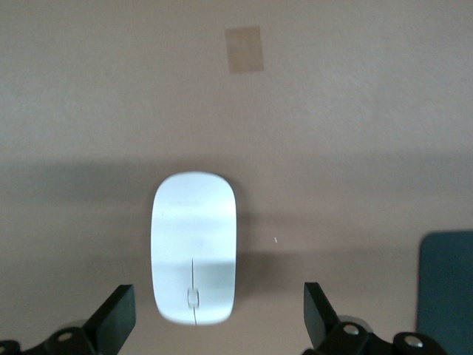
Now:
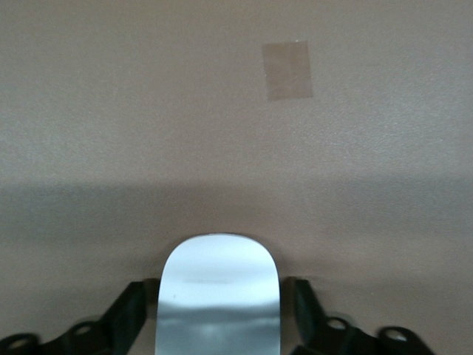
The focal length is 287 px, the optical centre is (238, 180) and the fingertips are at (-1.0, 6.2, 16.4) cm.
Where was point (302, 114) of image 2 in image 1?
[256, 83]
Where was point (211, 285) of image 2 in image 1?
[188, 207]
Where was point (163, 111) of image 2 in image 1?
[151, 83]
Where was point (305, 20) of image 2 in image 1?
[258, 9]
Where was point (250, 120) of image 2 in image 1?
[217, 88]
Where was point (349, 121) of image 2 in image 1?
[291, 89]
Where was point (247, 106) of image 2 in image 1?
[214, 77]
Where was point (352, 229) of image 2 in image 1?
[295, 181]
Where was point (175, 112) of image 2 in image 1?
[160, 83]
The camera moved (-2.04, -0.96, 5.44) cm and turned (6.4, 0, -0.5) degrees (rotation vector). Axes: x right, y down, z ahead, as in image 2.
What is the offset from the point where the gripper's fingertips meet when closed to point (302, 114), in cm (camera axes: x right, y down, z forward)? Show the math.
In image 1: (256, 83)
Lens distortion: small
Without the rotation = (256, 83) rotated by (-6.4, 0, 0.5) degrees = (256, 118)
Shift in x = 256 - 302 = -46 px
Pixels from centre = 256 - 238 = 18 px
Depth = (focal length × move right - pixels from centre × move ahead) / shift = (287 × (-2.04) - 18 × 5.44) / (-46) = (-585.48 - 97.92) / (-46) = -683.4 / (-46) = 14.9 cm
Right of the camera = (x - centre x) × depth / focal length = (302 - 238) × 14.9 / 287 = 3.3 cm
Down from the camera = (y - centre y) × depth / focal length = (114 - 180) × 14.9 / 287 = -3.4 cm
Offset = (right, down, depth) - fingertips = (3.3, -3.4, 14.9) - (-1.0, 6.2, 16.4) = (4.3, -9.6, -1.5) cm
Would closing now pinch that exact spot? no
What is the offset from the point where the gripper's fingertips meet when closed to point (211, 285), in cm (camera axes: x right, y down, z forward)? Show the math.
In image 1: (188, 207)
Lens distortion: small
Without the rotation = (188, 207) rotated by (-6.4, 0, 0.5) degrees = (187, 239)
Shift in y = 239 - 285 = -46 px
Pixels from centre = 239 - 180 = 59 px
Depth = (focal length × move down - pixels from centre × move ahead) / shift = (287 × (-0.96) - 59 × 5.44) / (-46) = (-275.52 - 320.96) / (-46) = -596.48 / (-46) = 13.0 cm
Right of the camera = (x - centre x) × depth / focal length = (211 - 238) × 13.0 / 287 = -1.2 cm
Down from the camera = (y - centre y) × depth / focal length = (285 - 180) × 13.0 / 287 = 4.8 cm
Offset = (right, down, depth) - fingertips = (-1.2, 4.8, 13.0) - (-1.0, 6.2, 16.4) = (-0.2, -1.4, -3.4) cm
Would closing now pinch that exact spot? maybe
